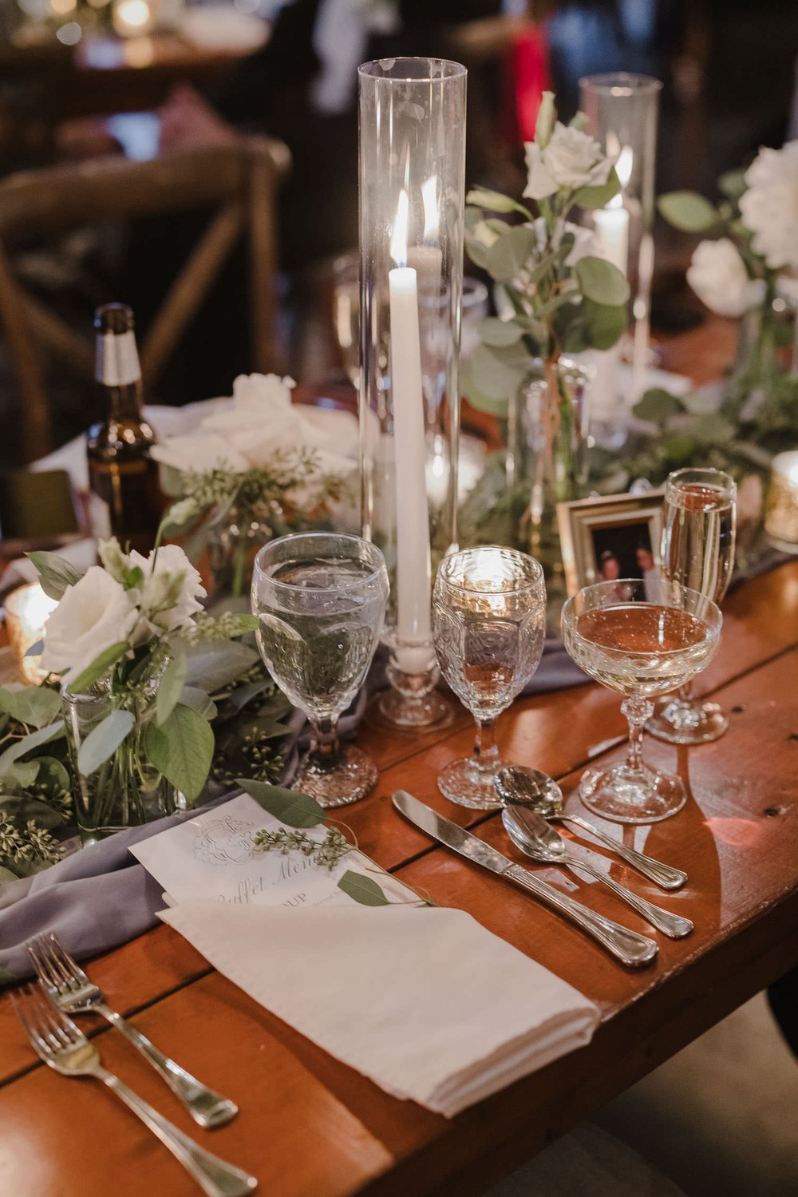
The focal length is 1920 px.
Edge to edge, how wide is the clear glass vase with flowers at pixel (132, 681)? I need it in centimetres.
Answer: Approximately 15.4 centimetres
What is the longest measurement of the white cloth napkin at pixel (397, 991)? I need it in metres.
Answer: Approximately 0.226 metres
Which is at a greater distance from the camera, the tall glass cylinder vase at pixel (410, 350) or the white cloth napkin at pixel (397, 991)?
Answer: The tall glass cylinder vase
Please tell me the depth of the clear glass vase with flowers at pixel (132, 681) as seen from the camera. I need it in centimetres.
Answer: Approximately 104.1 centimetres
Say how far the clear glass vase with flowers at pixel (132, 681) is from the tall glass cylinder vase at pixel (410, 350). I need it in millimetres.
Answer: Approximately 280 millimetres
